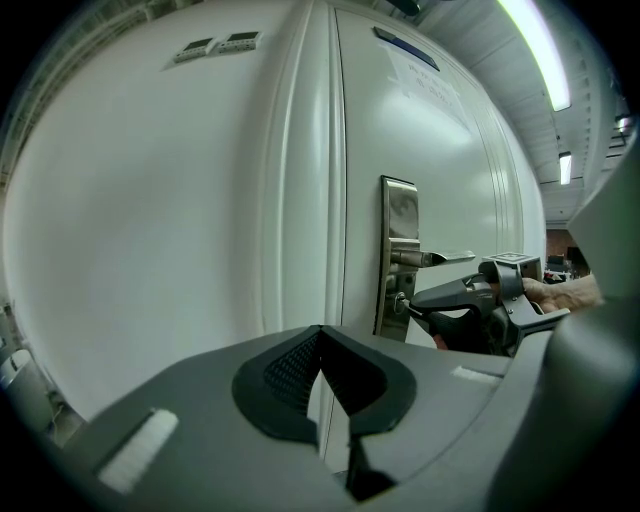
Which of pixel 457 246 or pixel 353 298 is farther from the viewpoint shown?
pixel 457 246

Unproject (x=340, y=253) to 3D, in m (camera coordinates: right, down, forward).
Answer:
(0.028, 0.000, 0.206)

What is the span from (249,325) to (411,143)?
1.368ft

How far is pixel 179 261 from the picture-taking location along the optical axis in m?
0.157

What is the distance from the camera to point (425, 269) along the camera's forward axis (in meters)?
0.247

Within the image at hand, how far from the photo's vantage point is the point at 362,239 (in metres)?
0.215

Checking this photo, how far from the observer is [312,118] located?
170 mm

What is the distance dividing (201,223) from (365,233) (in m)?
0.224

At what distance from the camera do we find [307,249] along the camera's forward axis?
182mm

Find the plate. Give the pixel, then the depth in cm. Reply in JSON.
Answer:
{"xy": [399, 249], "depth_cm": 21.6}

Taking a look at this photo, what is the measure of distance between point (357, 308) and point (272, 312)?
125 mm

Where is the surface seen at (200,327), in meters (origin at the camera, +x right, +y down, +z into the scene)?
(-0.168, 0.104, 0.167)

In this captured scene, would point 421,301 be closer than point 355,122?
Yes

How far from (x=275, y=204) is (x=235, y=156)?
0.308 ft

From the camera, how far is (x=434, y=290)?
0.166m

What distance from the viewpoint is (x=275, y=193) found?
0.164 meters

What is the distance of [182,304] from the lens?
0.524ft
